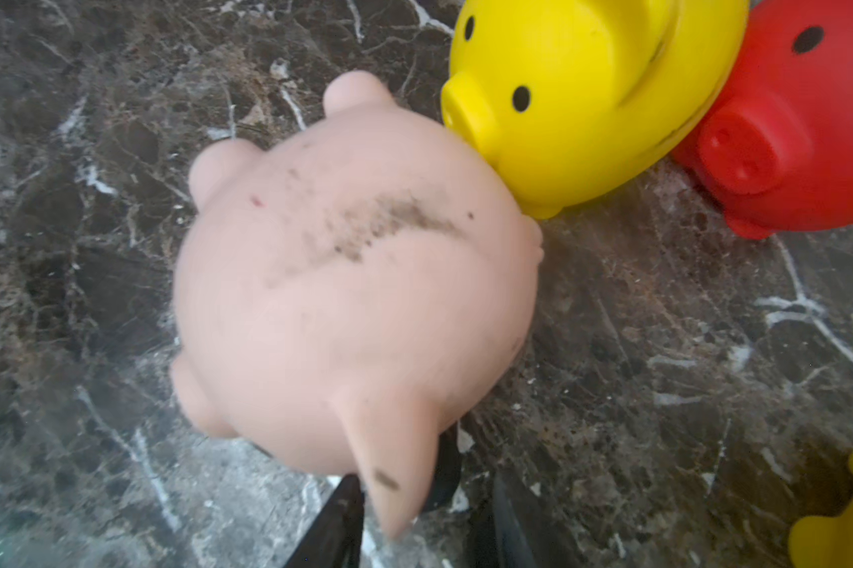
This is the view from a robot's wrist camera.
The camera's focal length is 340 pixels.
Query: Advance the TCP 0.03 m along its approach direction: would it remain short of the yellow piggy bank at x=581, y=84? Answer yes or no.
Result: Yes
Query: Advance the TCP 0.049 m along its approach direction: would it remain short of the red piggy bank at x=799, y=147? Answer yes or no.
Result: Yes
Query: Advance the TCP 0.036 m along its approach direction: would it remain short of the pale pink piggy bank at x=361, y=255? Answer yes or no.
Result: No
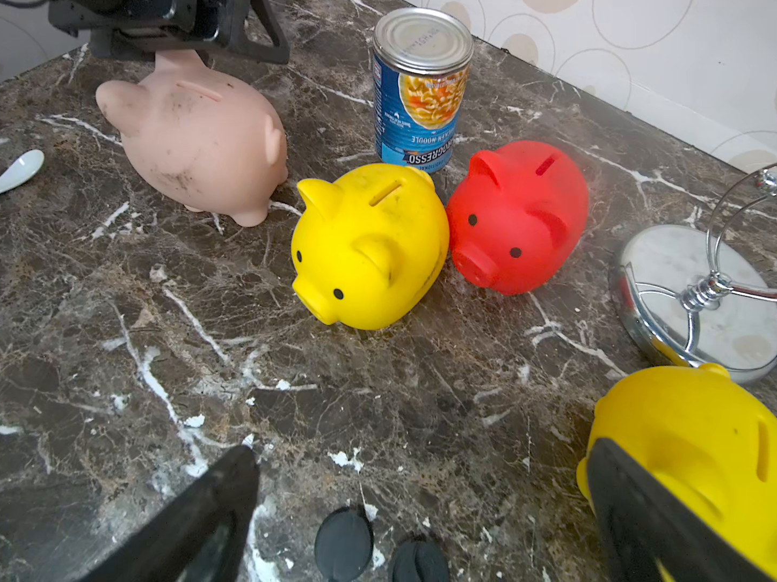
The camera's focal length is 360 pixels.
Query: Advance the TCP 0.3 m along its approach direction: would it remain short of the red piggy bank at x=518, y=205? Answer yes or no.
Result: No
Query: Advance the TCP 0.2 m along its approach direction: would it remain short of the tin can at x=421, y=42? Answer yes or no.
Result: Yes
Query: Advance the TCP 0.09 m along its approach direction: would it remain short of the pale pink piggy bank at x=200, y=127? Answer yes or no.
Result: Yes
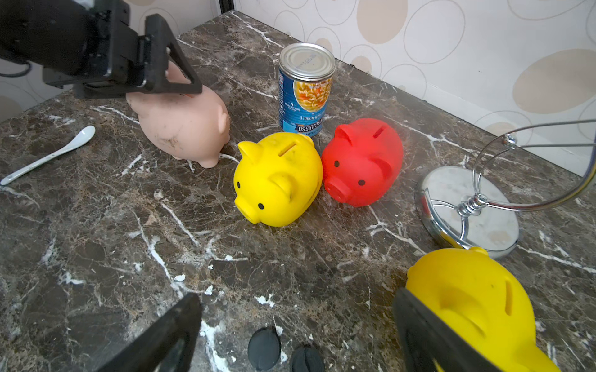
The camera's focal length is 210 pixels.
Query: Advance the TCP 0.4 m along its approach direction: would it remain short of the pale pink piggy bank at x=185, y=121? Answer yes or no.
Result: No
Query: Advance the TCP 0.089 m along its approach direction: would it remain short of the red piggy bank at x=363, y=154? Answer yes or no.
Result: Yes
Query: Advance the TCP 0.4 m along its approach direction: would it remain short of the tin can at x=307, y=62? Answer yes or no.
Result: No
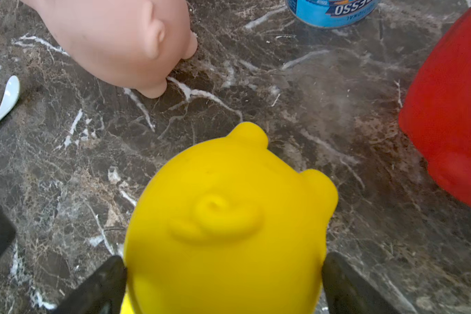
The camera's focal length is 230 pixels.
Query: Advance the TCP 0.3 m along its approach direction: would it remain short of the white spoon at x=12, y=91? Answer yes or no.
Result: No
